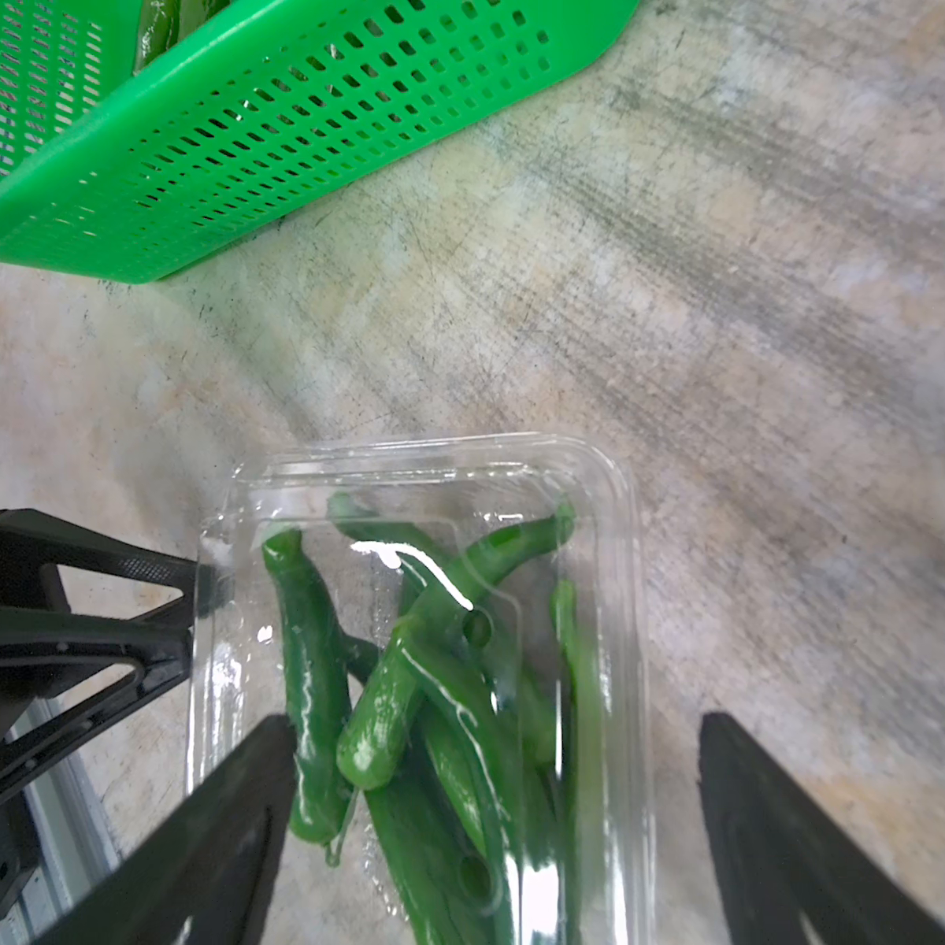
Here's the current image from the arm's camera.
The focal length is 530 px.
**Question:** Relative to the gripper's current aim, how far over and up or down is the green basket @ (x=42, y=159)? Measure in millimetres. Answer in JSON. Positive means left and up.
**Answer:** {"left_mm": 145, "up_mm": 91}

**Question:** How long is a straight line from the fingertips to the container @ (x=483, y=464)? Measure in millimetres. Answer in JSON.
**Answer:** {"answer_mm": 113}

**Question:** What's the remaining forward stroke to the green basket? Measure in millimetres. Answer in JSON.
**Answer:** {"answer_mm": 125}

